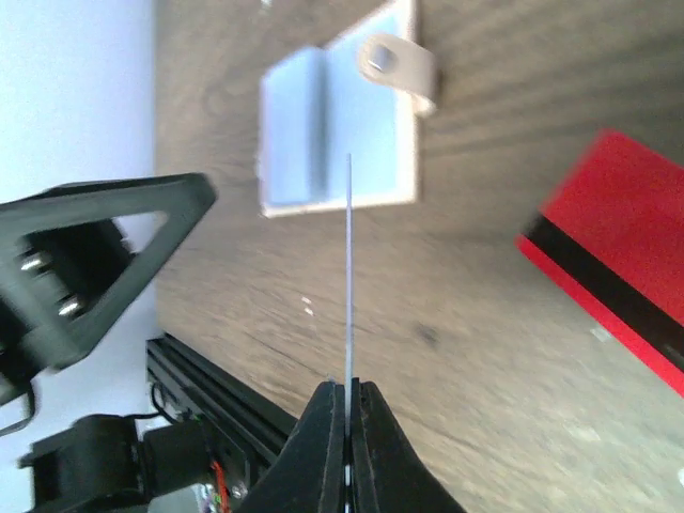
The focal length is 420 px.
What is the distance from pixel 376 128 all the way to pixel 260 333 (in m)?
0.205

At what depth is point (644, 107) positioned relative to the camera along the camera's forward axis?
0.135 meters

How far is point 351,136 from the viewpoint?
0.809ft

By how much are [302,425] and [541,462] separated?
0.138m

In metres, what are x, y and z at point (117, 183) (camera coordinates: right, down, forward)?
(-0.091, -0.030, 0.169)

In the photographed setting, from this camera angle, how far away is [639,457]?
138 millimetres

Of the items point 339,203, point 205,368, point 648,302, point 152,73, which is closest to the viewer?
point 648,302

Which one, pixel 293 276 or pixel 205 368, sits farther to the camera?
pixel 205 368

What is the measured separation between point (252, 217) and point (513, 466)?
0.269 meters

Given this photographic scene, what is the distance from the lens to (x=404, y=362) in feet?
0.730

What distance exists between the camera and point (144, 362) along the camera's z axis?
69.1 cm

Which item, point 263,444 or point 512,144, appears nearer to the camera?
point 512,144

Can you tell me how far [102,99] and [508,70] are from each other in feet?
2.123

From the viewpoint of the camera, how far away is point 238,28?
379mm

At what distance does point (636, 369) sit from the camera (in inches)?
5.45

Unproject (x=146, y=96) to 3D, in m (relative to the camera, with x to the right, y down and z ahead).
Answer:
(-0.309, -0.256, 0.663)

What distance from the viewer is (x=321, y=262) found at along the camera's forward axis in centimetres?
28.3

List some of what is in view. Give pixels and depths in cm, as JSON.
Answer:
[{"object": "red card", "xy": [620, 241], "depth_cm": 14.1}]
